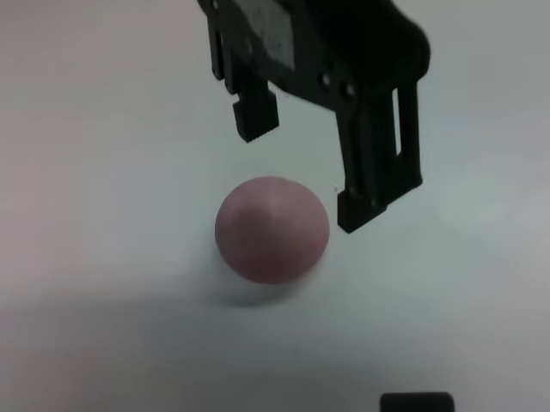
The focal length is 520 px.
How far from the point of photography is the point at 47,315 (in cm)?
36.3

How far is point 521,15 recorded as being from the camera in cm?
44.2

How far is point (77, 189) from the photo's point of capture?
401 mm

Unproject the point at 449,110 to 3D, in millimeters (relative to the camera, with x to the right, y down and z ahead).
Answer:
(134, -78, 406)

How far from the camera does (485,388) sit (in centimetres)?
31.8

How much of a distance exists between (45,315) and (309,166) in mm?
214

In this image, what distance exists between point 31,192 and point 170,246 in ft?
0.393

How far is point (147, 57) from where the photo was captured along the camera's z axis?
45.6cm

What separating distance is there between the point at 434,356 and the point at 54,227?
27.9 centimetres

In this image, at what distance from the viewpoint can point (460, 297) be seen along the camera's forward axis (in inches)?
13.44

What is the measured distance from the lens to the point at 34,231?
1.275 feet

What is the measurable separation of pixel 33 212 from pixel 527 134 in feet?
1.215

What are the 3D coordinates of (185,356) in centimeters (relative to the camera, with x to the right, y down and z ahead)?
(-5.8, 9.4, 34.4)

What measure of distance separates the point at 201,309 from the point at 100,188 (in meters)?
0.126

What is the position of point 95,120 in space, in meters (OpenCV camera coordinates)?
(-0.144, -0.074, 0.429)

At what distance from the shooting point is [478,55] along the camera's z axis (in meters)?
0.429

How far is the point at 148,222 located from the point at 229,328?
100 millimetres

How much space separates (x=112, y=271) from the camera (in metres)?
0.371
